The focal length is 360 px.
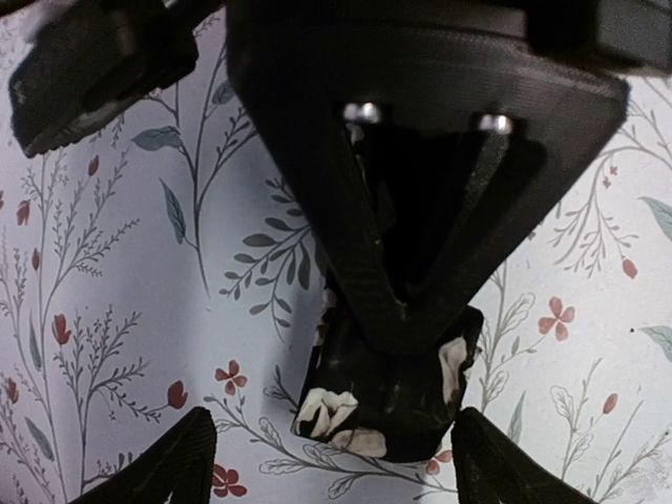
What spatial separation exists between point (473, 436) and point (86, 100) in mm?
123

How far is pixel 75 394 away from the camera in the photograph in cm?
13.1

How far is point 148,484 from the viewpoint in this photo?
0.055 meters

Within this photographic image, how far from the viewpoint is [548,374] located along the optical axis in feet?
0.331

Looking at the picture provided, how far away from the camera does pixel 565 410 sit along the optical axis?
9.8cm

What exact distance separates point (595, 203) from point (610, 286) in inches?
1.18

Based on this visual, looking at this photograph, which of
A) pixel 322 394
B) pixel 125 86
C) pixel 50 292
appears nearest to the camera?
pixel 125 86

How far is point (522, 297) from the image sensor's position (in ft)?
0.346

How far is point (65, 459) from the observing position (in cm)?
13.0

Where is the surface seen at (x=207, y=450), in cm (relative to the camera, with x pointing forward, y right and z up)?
(8.7, -3.6, -5.8)

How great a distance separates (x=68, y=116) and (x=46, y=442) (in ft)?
0.596

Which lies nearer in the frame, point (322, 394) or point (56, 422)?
point (322, 394)

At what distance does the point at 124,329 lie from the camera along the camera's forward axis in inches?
5.07

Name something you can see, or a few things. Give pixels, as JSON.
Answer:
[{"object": "rolled tie", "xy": [357, 415]}]

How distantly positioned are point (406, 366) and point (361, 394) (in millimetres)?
13

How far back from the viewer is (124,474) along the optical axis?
0.184ft

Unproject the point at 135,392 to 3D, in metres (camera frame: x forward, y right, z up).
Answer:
(0.125, -0.082, -0.060)

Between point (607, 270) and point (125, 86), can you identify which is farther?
point (607, 270)
